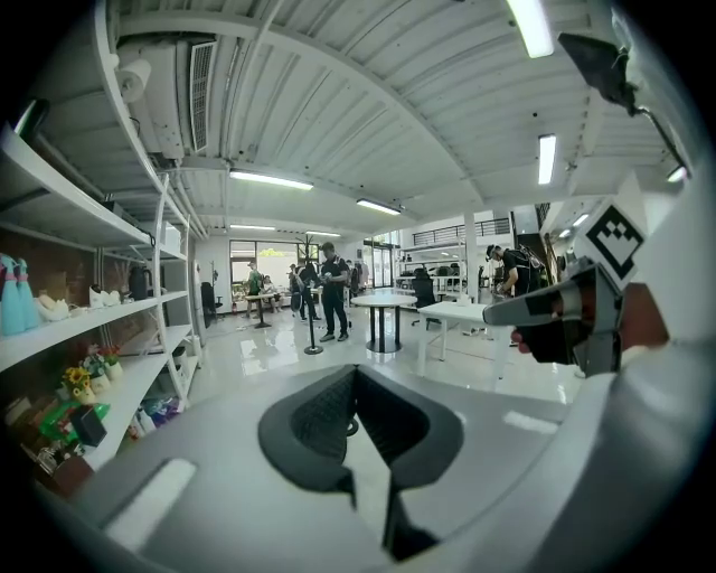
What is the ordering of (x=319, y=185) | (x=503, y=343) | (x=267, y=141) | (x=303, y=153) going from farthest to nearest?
1. (x=319, y=185)
2. (x=303, y=153)
3. (x=267, y=141)
4. (x=503, y=343)

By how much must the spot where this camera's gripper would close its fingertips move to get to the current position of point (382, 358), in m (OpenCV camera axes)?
(0.336, 0.857, 1.999)

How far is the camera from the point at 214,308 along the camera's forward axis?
4175 millimetres

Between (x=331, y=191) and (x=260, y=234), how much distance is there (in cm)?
338.3

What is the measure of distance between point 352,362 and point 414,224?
445.7 centimetres

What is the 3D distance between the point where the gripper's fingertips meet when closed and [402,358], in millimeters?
2223

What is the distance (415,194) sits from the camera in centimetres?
320.1

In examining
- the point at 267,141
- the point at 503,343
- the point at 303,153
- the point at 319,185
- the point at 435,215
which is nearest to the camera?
the point at 503,343

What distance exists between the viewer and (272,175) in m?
1.881

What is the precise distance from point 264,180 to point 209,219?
11.193ft

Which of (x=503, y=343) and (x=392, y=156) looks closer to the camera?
(x=503, y=343)

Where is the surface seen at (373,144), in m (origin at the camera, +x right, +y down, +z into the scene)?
(0.237, -1.969, 1.895)

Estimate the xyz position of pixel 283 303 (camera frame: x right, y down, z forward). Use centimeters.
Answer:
(-258.6, 52.8, 580.1)

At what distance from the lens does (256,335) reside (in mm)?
3098

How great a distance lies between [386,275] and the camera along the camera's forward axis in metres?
5.821

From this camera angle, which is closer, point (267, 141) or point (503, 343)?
point (503, 343)

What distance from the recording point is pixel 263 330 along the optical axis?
3358 mm

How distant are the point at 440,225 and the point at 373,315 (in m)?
4.865

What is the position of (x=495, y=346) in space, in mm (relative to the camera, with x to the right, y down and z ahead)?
(2100, 864, 2065)

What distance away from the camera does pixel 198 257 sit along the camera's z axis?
4.035 metres

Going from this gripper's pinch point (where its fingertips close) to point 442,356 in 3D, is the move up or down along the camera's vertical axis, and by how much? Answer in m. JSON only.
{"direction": "down", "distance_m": 0.788}

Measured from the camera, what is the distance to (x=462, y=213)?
378.7cm

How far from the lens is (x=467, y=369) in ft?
5.343

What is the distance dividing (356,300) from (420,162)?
2420 mm

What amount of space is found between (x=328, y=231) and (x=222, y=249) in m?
3.465

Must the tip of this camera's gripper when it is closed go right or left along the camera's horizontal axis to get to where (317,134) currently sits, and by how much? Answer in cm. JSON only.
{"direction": "left", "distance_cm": 48.8}
